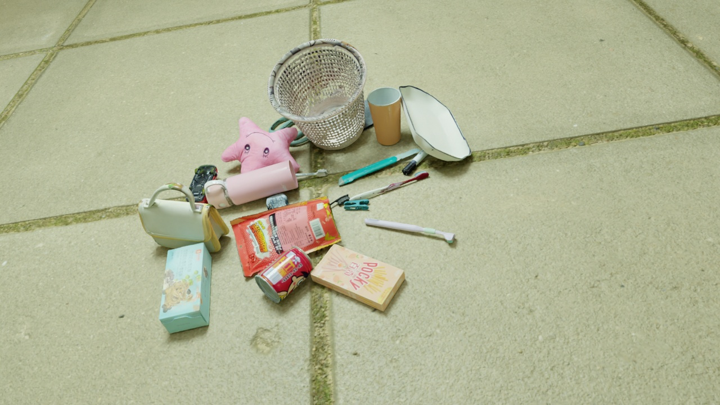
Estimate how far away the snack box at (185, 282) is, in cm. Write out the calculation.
Edges: (187, 245), (183, 331)
Real size across the line of sight: about 16.3 cm
Apparent size = sqrt((187 - 183)^2 + (331 - 245)^2) = 86 px
Focal length: about 520 px
Distance from the camera = focal length * real size / apparent size = 520 * 16.3 / 86 = 98.6 cm
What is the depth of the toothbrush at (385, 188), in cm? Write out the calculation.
Edges: (352, 200), (429, 173)
Real size across the line of sight: about 17.8 cm
Apparent size = sqrt((429 - 352)^2 + (200 - 173)^2) = 82 px
Distance from the camera = focal length * real size / apparent size = 520 * 17.8 / 82 = 112.9 cm
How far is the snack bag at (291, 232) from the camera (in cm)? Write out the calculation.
Edges: (237, 250), (335, 223)
Real size across the line of sight: about 20.4 cm
Apparent size = sqrt((335 - 237)^2 + (250 - 223)^2) = 102 px
Distance from the camera = focal length * real size / apparent size = 520 * 20.4 / 102 = 104.0 cm
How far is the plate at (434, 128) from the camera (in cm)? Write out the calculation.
Edges: (410, 85), (450, 161)
Real size across the line of sight: about 19.9 cm
Apparent size = sqrt((450 - 410)^2 + (161 - 85)^2) = 86 px
Distance from the camera = focal length * real size / apparent size = 520 * 19.9 / 86 = 120.3 cm
